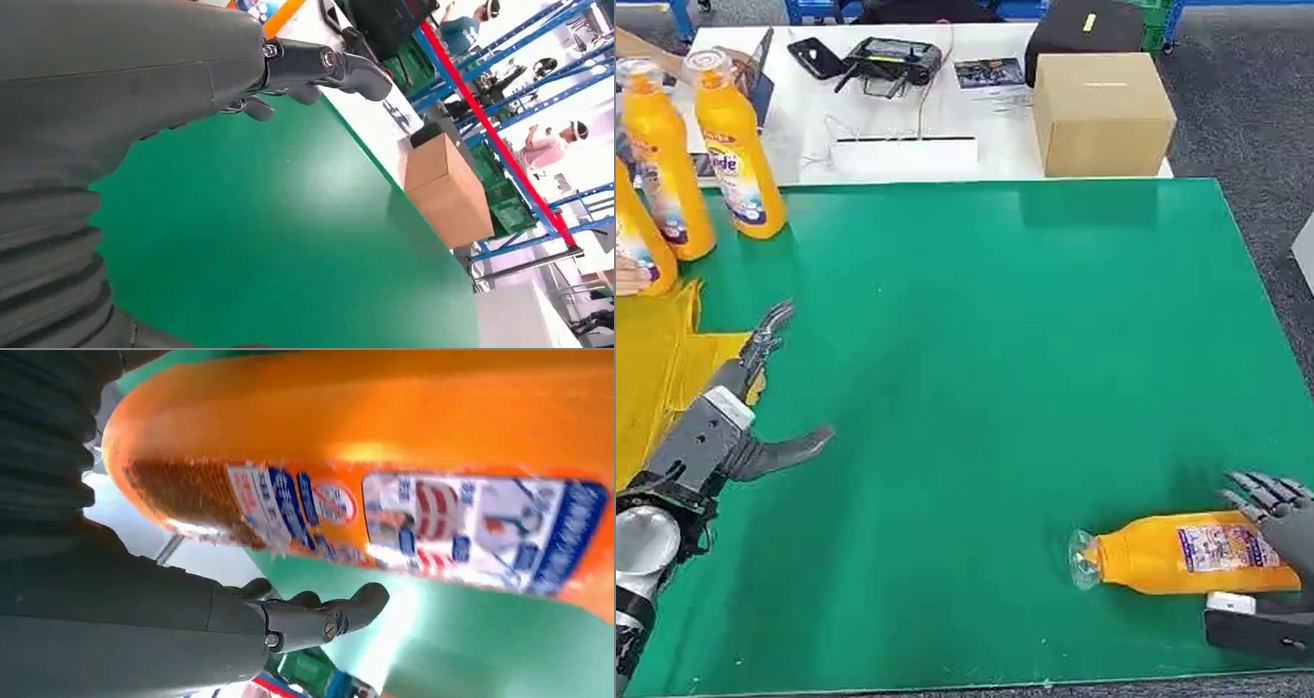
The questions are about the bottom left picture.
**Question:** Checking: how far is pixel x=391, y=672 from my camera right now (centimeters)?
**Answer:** 51.5

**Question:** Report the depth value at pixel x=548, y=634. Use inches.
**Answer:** 7.9

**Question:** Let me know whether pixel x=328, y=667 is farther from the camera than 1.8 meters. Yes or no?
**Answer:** Yes.

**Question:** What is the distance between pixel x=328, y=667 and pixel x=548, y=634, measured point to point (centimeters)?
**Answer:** 244.7

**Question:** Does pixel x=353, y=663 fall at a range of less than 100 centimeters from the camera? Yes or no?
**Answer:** Yes.

